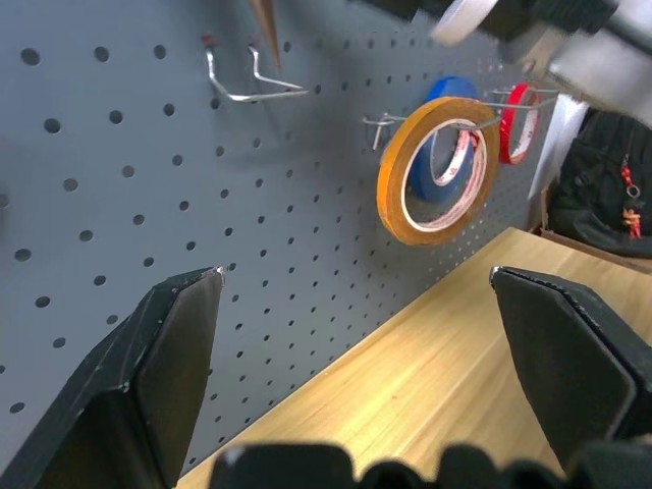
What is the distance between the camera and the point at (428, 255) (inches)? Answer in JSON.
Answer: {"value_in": 17.1}
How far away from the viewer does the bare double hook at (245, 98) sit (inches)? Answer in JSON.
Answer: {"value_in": 6.8}
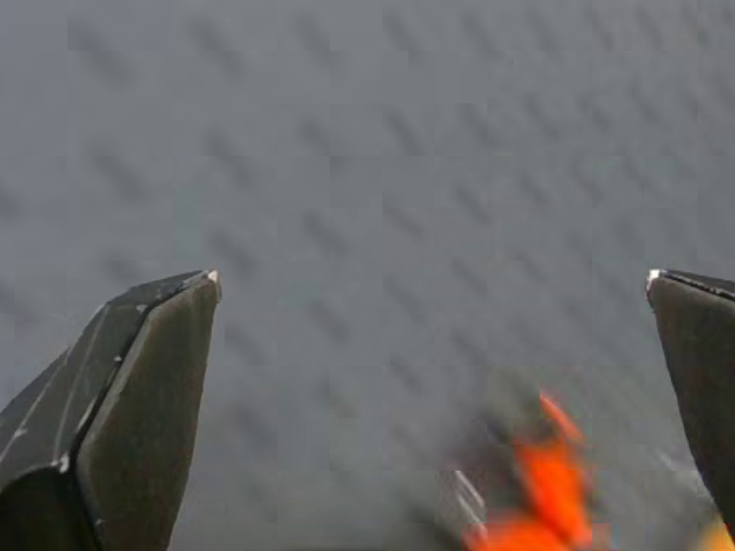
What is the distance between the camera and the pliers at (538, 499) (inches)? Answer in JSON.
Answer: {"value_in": 7.9}
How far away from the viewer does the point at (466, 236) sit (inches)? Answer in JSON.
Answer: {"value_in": 7.7}
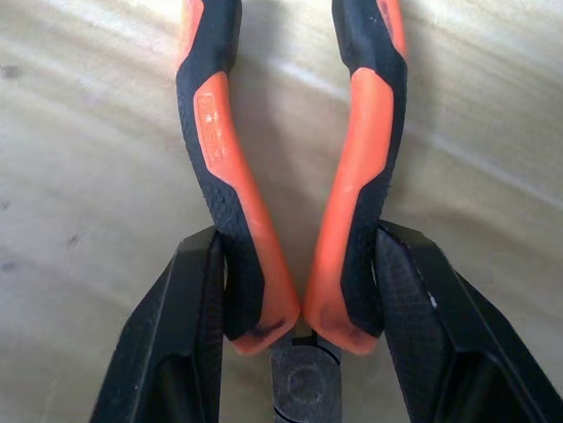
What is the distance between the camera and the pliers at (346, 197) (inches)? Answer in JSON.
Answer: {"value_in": 3.7}
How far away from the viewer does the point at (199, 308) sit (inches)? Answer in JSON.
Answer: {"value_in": 2.6}
